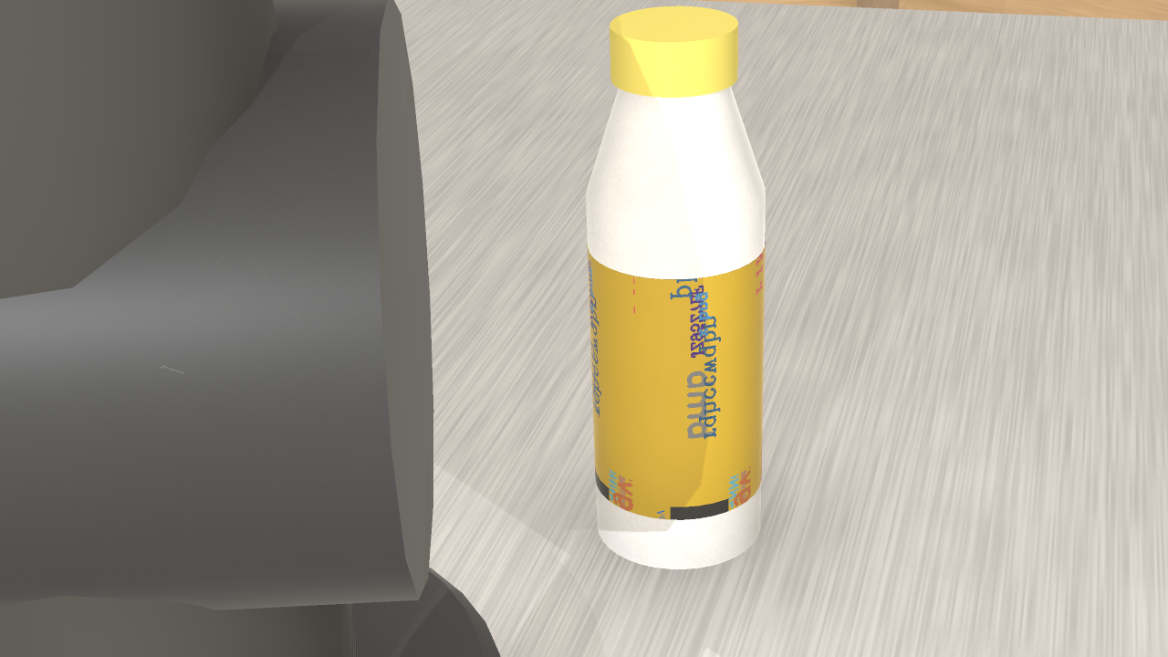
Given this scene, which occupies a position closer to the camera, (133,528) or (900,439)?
(133,528)

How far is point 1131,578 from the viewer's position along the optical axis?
430 millimetres

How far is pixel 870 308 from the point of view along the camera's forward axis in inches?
22.60

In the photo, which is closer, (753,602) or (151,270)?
(151,270)

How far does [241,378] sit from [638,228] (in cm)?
16.0

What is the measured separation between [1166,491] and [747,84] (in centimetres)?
37.2

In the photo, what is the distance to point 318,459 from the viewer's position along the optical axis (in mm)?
261

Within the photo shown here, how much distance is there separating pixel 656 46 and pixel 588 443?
14.9 centimetres

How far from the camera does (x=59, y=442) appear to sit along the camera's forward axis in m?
0.258

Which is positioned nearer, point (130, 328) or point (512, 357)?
point (130, 328)

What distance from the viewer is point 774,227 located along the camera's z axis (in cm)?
63.9

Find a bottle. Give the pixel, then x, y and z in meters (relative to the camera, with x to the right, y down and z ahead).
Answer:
(676, 297), at (0.022, -0.007, 0.406)

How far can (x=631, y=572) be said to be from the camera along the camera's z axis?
43.9cm

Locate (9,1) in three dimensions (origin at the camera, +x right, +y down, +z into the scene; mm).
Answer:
(-75, -43, 225)

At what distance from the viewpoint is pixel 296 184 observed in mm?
258

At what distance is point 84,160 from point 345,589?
0.286ft

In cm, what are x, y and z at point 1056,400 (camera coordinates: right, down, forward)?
(14.1, 2.1, 51.3)

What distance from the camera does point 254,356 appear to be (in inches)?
10.08
